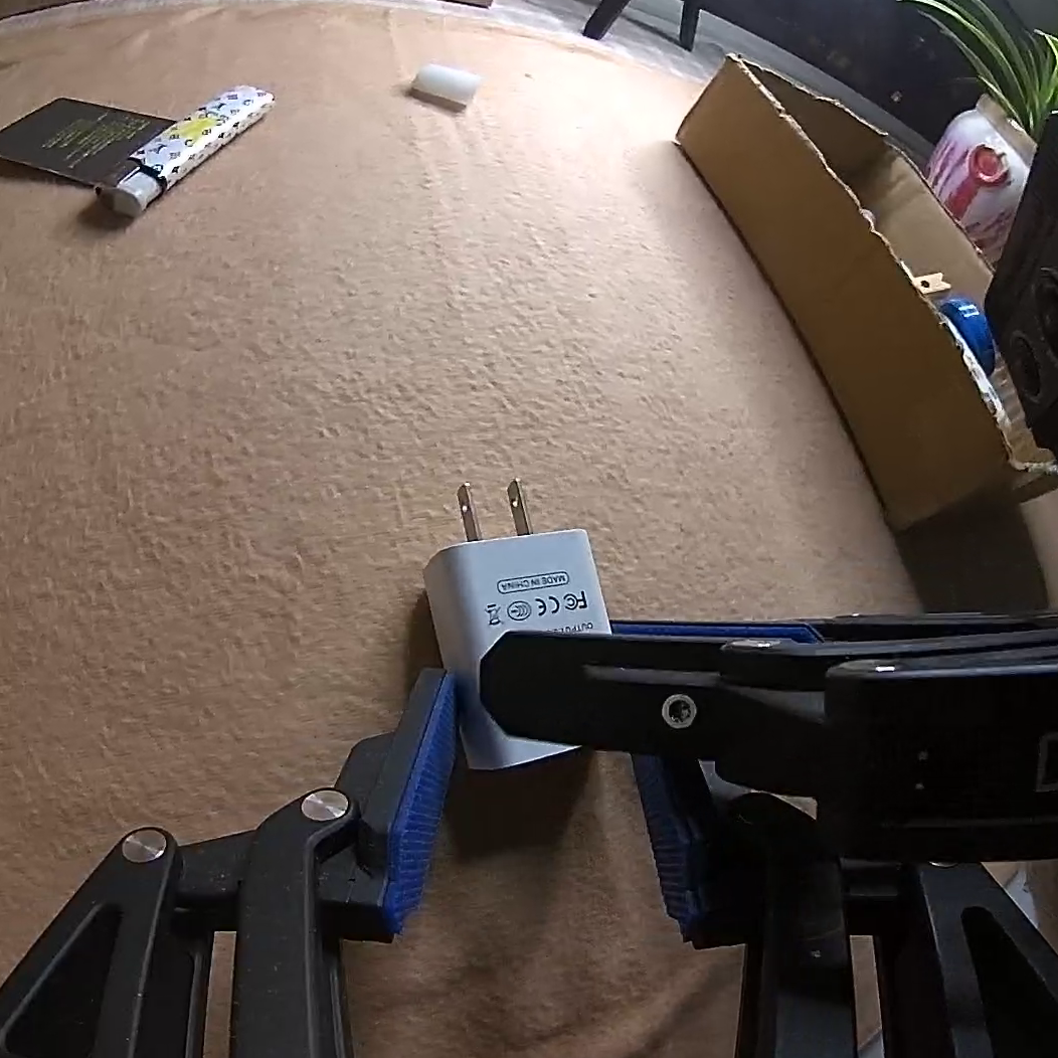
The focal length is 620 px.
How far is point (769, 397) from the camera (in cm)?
22.5
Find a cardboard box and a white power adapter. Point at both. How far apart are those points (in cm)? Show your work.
Cardboard box: at (790, 164), depth ≈ 23.1 cm
White power adapter: at (517, 582), depth ≈ 12.6 cm
Gap in the image plane ≈ 21.1 cm
Depth gap = 23.1 - 12.6 = 10.5 cm
Straight-line distance = √(gap in the image plane² + depth gap²) = √(21.1² + 10.5²) = 23.6 cm
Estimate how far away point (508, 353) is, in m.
0.182
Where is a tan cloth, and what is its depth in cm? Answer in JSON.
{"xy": [92, 505], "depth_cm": 11.7}
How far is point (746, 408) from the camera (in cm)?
21.6
